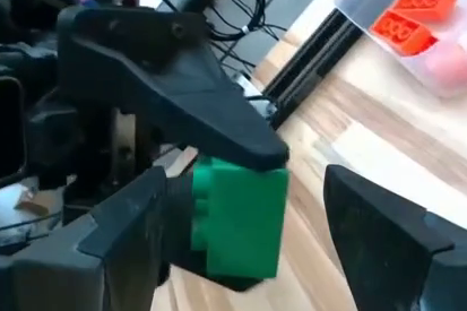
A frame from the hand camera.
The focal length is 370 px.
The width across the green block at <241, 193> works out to 2.3cm.
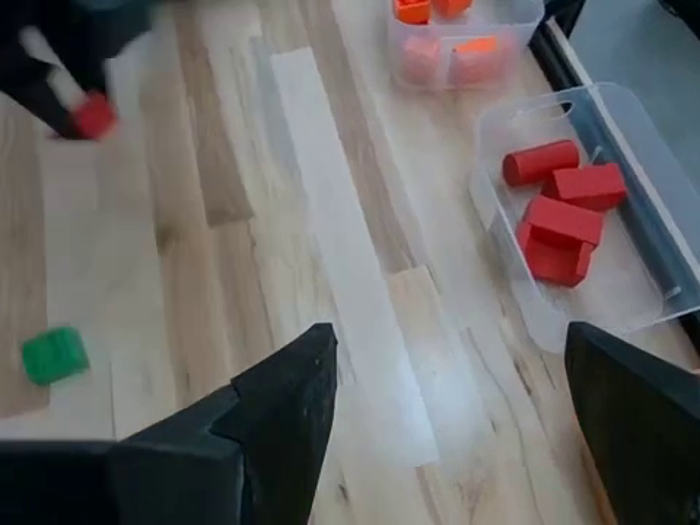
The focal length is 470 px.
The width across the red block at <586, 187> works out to 3.5cm.
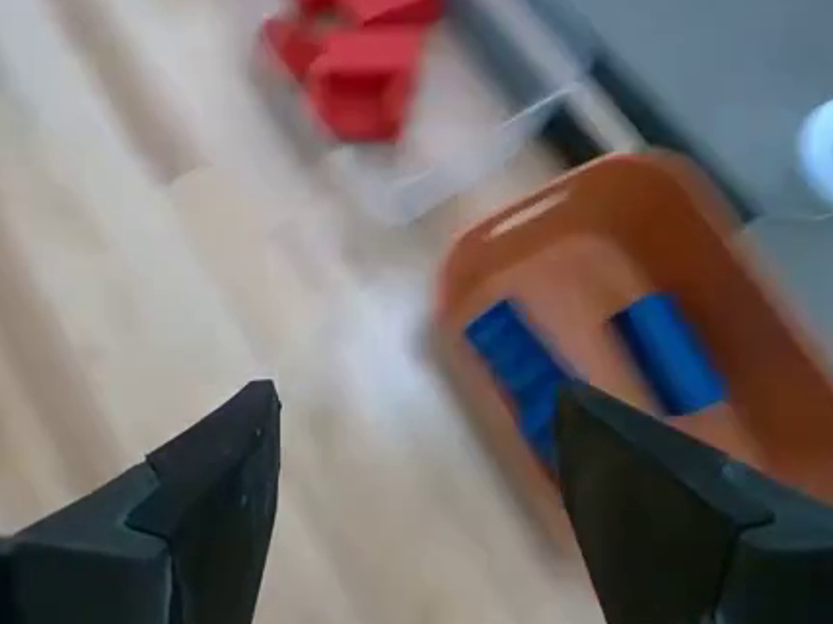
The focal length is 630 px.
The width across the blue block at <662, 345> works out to 3.2cm.
